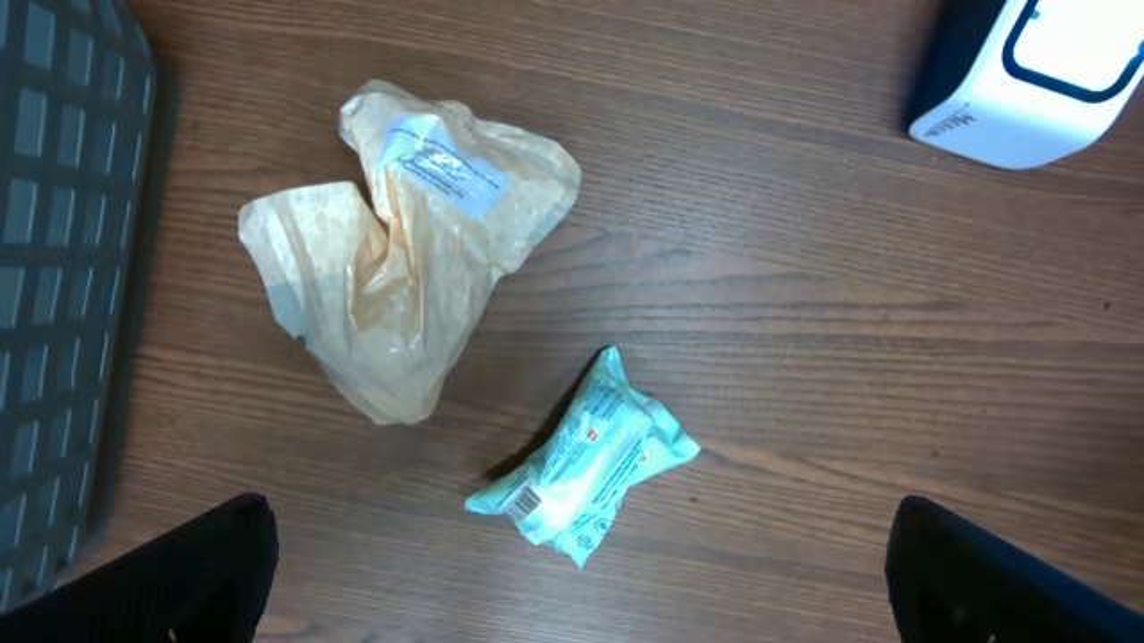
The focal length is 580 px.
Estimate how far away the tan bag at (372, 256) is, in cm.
32.4
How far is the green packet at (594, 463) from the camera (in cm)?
34.9
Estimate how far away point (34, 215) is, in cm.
25.4
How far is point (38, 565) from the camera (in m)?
0.305
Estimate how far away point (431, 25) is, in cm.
35.6
